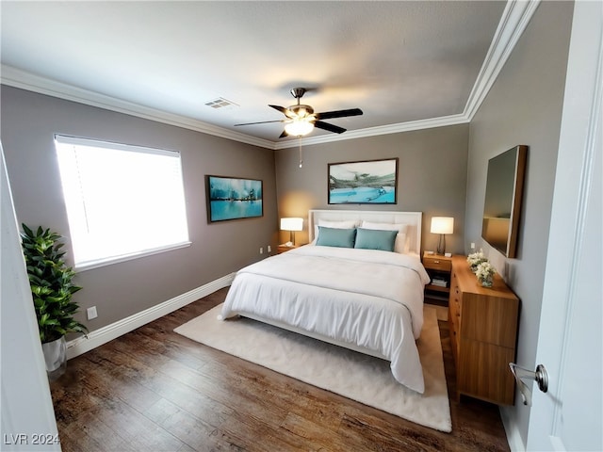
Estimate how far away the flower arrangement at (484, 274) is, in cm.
168.3
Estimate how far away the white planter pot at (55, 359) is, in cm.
209.0
